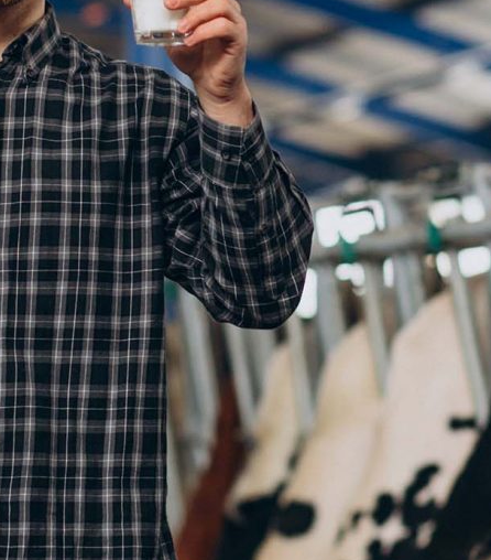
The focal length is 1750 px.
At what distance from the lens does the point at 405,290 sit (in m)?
2.86

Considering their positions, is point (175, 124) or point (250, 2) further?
point (250, 2)

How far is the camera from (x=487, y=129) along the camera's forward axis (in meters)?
18.6

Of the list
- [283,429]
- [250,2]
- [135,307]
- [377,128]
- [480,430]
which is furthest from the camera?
[377,128]

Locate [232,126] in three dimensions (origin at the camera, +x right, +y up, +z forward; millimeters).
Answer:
(-10, 126, 1429)

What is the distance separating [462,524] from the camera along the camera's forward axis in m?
2.48

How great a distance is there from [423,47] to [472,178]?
12666mm

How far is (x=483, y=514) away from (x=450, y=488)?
0.47 feet

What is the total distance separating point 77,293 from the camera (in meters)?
1.47

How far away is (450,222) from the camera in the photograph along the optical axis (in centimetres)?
272

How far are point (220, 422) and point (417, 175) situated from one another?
66 centimetres

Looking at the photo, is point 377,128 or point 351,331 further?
point 377,128

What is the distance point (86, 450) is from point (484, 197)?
4.53 ft

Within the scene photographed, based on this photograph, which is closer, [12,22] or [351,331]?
[12,22]

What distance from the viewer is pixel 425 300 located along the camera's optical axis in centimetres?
291

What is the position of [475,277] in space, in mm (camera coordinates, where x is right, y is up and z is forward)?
(366, 5, 2805)

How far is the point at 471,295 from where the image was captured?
9.05 ft

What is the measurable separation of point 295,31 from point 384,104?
1731 mm

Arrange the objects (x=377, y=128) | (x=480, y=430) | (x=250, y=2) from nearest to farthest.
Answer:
(x=480, y=430) → (x=250, y=2) → (x=377, y=128)

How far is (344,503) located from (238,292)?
4.79ft

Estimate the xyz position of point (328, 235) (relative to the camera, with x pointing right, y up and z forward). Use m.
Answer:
(0.15, 0.08, 3.07)

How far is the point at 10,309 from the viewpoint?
4.77 feet

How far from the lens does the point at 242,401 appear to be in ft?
10.6
